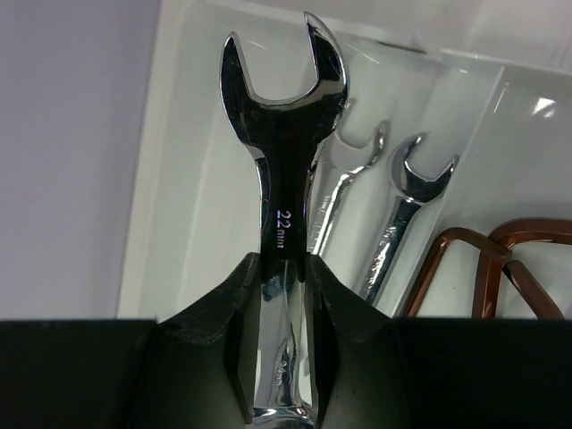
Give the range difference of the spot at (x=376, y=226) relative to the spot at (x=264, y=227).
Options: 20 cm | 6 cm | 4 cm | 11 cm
6 cm
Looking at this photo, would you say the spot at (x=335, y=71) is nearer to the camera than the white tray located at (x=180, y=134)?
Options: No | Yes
Yes
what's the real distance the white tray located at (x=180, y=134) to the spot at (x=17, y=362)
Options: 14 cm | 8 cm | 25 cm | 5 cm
25 cm
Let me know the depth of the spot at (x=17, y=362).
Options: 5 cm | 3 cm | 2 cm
3 cm
